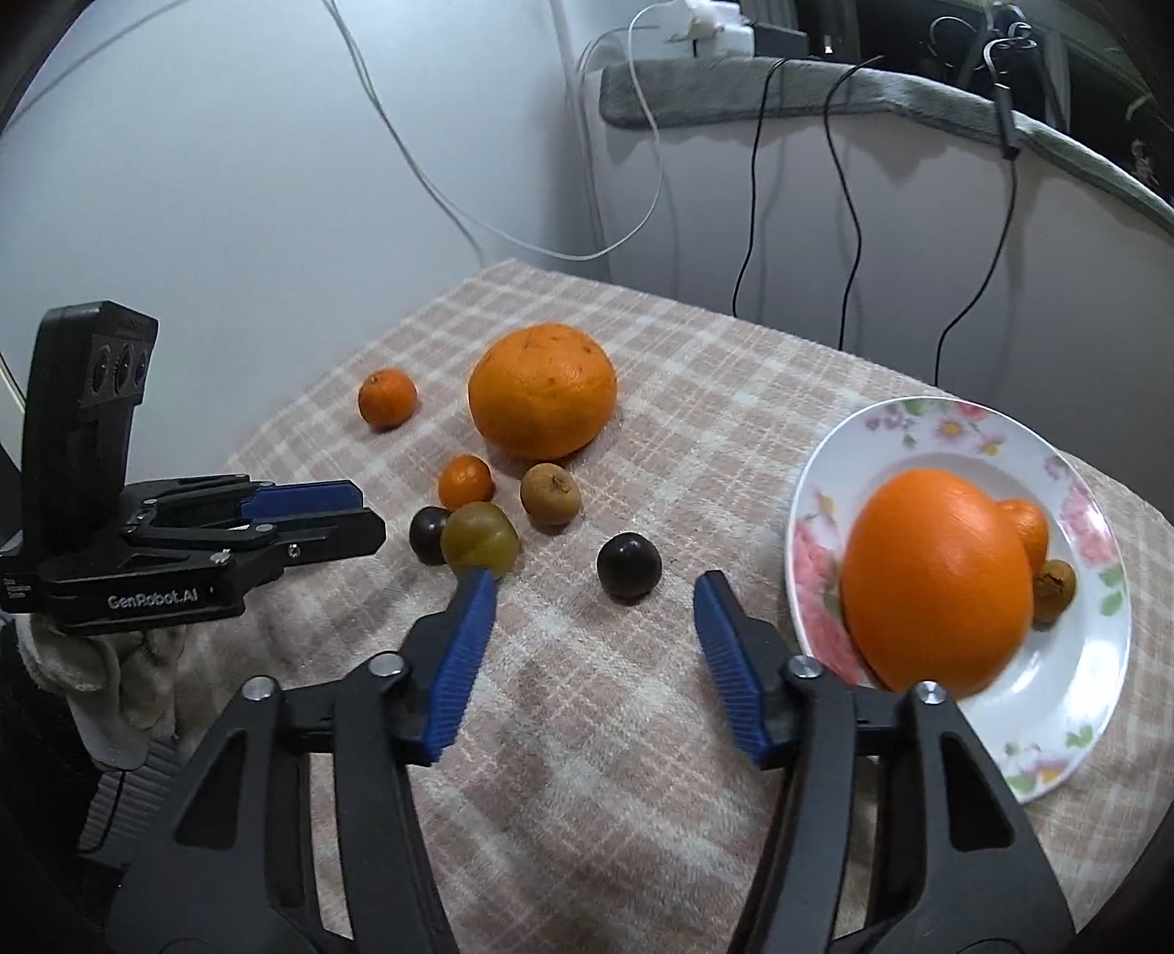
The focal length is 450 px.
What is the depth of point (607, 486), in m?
0.212
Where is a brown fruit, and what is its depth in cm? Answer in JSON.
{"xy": [552, 498], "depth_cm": 18.8}
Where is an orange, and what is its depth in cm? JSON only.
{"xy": [544, 382], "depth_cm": 19.6}
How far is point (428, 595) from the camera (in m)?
0.182
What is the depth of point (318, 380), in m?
0.336
